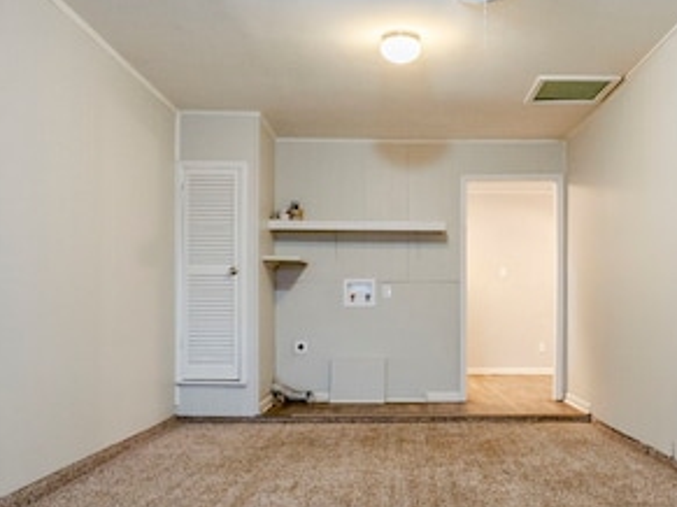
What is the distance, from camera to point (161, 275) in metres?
4.65

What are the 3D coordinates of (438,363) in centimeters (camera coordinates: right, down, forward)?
(92, 100, 555)

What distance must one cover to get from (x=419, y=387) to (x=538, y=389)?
58.4 inches

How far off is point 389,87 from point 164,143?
1668mm

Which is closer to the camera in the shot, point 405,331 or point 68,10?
point 68,10

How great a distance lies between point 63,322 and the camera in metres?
3.24

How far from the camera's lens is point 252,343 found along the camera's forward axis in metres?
4.84

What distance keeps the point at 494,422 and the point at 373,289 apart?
1652 mm

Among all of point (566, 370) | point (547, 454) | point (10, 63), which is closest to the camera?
point (10, 63)

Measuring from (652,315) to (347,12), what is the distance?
235 centimetres

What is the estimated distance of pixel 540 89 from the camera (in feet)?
13.9

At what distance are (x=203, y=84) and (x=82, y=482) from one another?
2.60 meters

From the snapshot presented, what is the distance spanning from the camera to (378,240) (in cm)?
569

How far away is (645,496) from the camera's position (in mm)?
2640

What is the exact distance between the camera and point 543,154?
217 inches

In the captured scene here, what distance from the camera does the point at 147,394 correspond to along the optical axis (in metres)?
4.33

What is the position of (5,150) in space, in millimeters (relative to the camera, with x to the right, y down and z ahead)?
(-1344, -409, 2826)

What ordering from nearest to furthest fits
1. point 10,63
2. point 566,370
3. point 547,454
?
point 10,63 → point 547,454 → point 566,370

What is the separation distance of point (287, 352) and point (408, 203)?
5.59 ft

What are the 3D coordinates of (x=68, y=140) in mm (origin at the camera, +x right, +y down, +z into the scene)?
(-1309, -541, 3372)

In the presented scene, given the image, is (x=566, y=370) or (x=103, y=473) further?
(x=566, y=370)

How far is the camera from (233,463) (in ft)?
11.4
